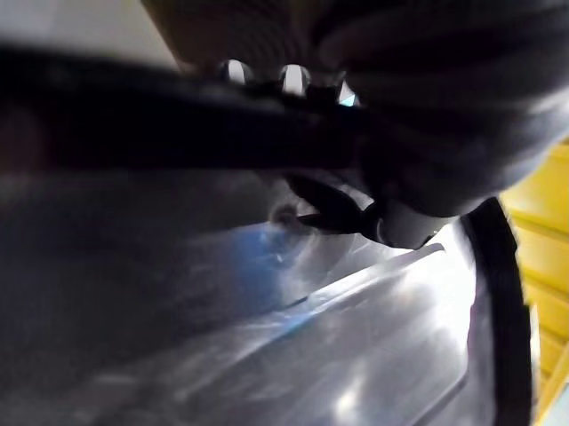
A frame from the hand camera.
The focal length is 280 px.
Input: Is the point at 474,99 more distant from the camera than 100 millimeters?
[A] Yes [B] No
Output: B
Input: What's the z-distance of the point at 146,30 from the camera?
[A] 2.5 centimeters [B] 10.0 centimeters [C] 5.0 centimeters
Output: B
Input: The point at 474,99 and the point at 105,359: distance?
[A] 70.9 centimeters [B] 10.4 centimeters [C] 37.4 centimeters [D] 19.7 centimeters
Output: B
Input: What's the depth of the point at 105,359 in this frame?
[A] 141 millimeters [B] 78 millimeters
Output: B
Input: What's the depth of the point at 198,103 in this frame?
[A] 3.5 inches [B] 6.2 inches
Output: A
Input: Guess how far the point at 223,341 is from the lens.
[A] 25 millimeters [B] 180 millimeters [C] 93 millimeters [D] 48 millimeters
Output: C
